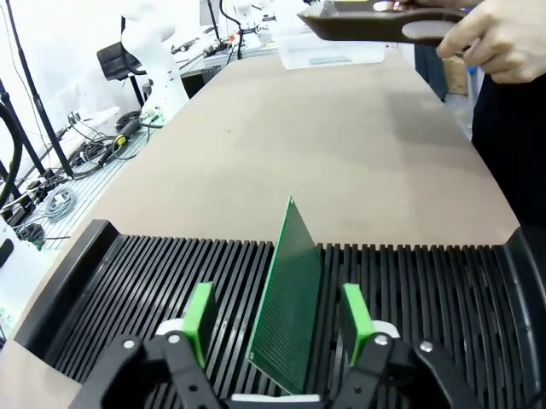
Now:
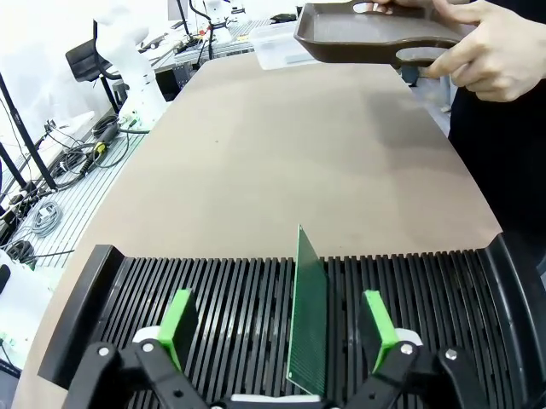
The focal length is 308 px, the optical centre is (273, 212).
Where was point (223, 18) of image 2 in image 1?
[252, 23]
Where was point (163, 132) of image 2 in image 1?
[178, 123]
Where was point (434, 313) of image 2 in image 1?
[441, 313]
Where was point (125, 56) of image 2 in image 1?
[151, 51]
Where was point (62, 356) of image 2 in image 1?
[39, 323]
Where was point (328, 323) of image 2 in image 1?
[317, 314]
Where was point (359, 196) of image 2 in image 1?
[369, 188]
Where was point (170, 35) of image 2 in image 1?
[201, 39]
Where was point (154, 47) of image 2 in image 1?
[184, 50]
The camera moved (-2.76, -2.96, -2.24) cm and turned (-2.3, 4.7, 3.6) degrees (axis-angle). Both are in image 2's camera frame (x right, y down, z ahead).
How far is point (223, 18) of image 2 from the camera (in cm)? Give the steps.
Same point in image 1: (252, 23)
Lens distortion: too large to triangulate
Depth by eye ≈ 171.4 cm
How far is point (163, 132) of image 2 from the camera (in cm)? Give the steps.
Same point in image 1: (178, 123)
Lens distortion: too large to triangulate
Depth by eye ≈ 63.9 cm
